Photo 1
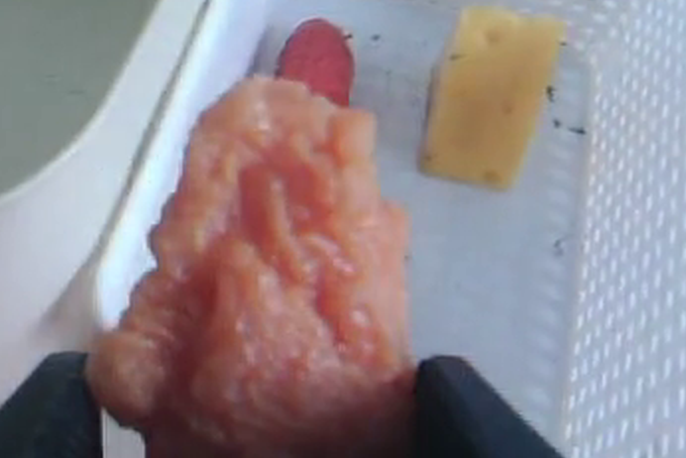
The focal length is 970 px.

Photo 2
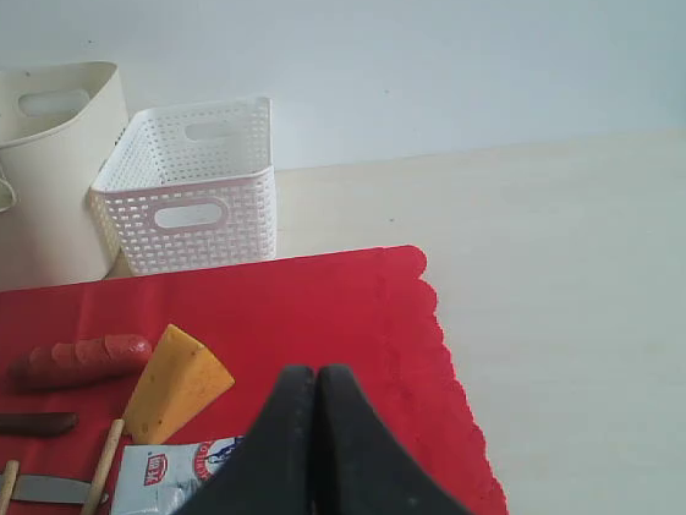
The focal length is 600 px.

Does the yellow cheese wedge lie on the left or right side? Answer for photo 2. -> left
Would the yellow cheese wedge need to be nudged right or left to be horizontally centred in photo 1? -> left
